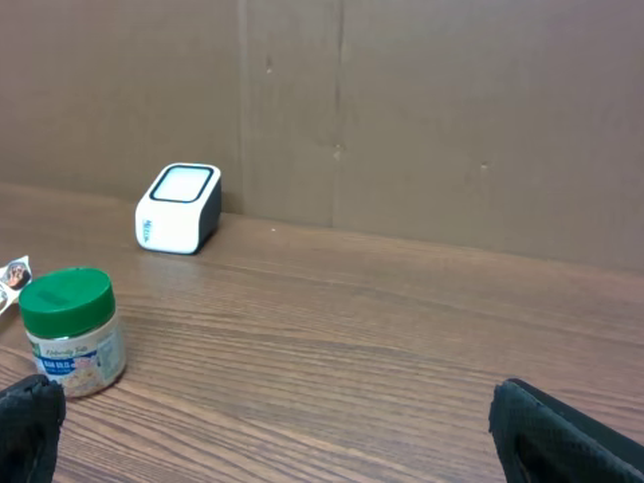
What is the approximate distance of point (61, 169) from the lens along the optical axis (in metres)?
0.800

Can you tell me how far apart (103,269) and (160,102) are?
0.295 m

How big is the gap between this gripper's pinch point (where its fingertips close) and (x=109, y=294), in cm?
27.3

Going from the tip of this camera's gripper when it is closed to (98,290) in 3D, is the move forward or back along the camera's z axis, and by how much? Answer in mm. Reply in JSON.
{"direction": "forward", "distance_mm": 222}

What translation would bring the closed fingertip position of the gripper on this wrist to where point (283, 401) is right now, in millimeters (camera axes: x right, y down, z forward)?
(-22, 91, 245)

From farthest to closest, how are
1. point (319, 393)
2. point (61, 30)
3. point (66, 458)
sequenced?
point (61, 30), point (319, 393), point (66, 458)

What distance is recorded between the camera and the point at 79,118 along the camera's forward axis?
73.3 cm

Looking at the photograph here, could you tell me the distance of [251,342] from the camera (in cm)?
40.2

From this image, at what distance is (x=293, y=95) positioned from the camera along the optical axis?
601 millimetres

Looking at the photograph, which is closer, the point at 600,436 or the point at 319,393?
the point at 600,436

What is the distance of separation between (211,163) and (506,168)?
16.72 inches

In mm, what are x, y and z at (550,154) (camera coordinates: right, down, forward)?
(274, -104, 545)

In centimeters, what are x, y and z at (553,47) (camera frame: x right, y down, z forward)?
(25.5, -21.5, 50.1)

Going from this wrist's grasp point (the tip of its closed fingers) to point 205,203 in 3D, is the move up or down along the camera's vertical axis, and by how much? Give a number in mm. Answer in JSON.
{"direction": "up", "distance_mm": 84}

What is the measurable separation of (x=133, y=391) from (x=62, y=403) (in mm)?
279

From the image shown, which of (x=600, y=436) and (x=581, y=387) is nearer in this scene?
(x=600, y=436)

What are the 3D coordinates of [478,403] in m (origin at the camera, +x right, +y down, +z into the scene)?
(0.122, 0.127, 0.351)

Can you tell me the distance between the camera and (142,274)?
507 millimetres

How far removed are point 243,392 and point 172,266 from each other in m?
0.238

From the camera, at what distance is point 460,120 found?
0.556m

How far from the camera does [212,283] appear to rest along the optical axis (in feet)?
1.625

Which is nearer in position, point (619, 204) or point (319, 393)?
point (319, 393)

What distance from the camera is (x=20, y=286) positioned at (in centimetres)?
43.8

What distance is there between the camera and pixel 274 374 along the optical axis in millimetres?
367

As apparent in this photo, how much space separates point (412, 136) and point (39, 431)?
21.90 inches

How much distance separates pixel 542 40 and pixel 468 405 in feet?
1.327

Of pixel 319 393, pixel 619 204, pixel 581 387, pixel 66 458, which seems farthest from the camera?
pixel 619 204
